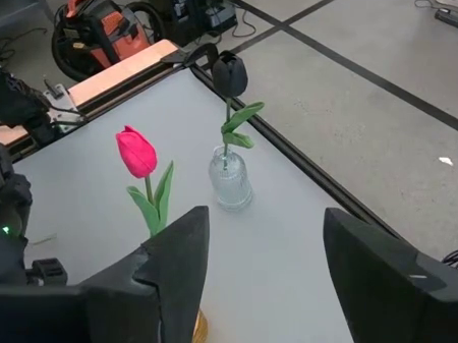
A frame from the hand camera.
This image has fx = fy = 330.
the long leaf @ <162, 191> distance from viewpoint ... 0.313 metres
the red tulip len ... 0.044 metres
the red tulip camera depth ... 0.279 metres
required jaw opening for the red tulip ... 0.026 metres
